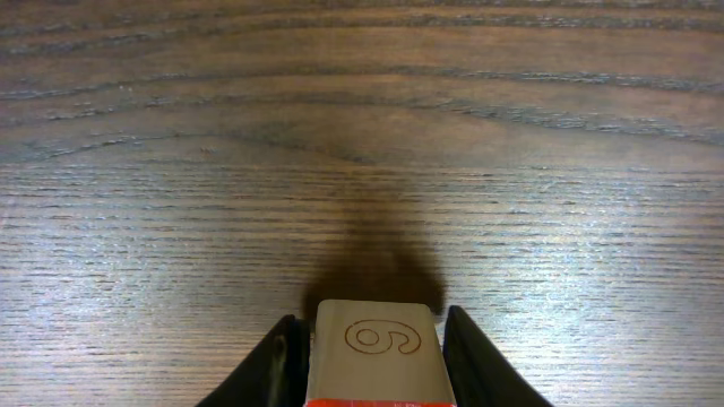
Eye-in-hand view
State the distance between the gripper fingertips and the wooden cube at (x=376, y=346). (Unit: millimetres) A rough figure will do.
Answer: 15 millimeters.
